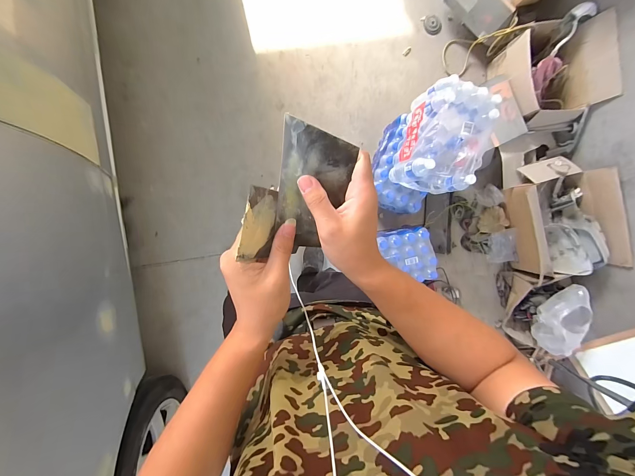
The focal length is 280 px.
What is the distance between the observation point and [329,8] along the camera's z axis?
1.321m

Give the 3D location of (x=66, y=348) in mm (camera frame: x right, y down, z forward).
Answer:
(-577, 254, 648)

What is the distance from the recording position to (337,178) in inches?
11.53

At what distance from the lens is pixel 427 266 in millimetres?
1215

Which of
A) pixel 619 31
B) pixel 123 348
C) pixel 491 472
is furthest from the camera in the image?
pixel 619 31

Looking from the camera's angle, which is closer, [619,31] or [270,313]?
[270,313]

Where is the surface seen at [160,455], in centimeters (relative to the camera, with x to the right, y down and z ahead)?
(-16.7, 23.1, 30.1)

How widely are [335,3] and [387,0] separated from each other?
247 mm

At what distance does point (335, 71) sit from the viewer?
52.08 inches

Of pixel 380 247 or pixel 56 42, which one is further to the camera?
pixel 380 247

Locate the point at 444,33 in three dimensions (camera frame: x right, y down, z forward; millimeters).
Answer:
(595, -958, 1318)

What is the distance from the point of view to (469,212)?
54.79 inches

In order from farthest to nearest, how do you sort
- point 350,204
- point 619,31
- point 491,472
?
point 619,31 > point 350,204 > point 491,472

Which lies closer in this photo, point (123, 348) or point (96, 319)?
point (96, 319)

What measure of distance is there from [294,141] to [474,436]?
29.8cm

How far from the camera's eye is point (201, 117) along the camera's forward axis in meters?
1.259

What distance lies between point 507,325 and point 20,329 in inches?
71.77

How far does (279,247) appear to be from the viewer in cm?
29.7

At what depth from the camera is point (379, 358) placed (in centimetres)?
33.2

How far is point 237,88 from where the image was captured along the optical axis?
1276 mm

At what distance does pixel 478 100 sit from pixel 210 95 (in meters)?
1.093

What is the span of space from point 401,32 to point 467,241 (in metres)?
1.055

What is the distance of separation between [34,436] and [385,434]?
28.45 inches
